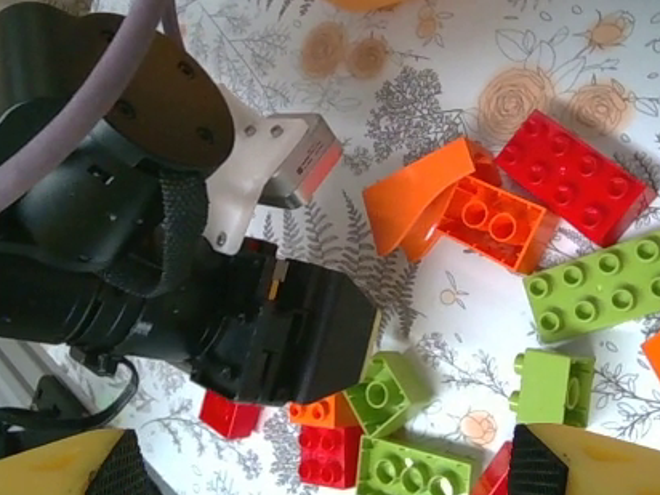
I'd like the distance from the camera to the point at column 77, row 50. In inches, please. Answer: It's 6.2 in away.
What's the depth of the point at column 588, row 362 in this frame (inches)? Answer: About 10.8 in.
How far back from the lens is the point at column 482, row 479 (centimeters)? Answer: The point at column 482, row 479 sits about 27.7 cm away.
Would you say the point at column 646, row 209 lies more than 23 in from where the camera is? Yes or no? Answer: no
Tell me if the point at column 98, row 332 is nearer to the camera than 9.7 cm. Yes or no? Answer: no
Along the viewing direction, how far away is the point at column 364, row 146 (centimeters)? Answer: The camera is 37.6 cm from the point at column 364, row 146.
